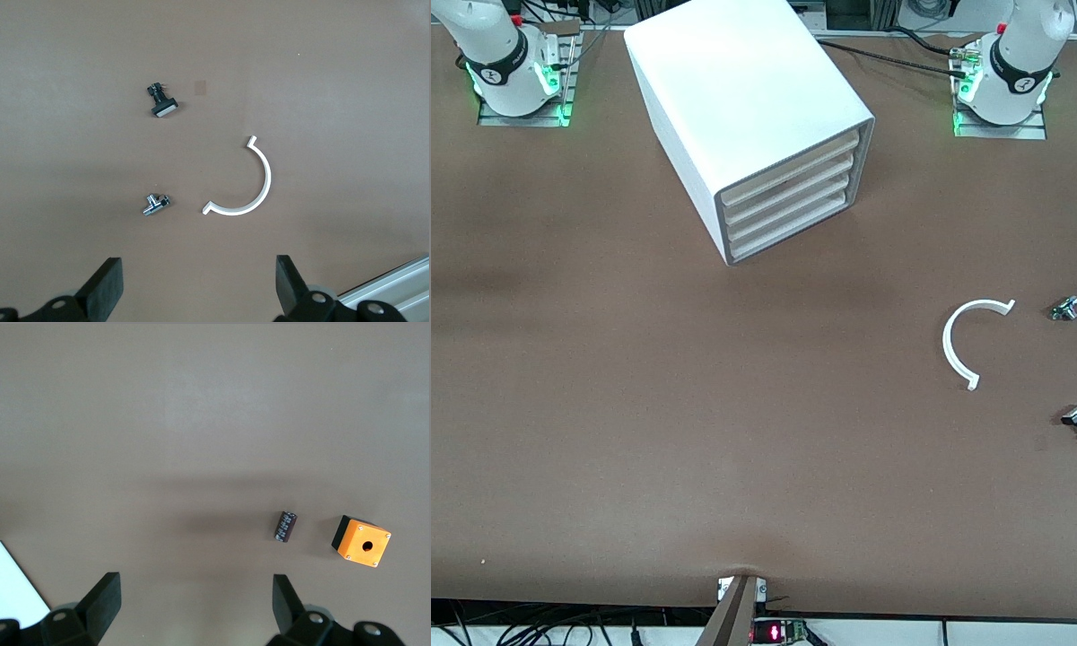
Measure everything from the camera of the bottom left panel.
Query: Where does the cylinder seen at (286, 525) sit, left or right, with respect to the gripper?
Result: right
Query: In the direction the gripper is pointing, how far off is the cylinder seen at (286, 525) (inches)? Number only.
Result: 14.7
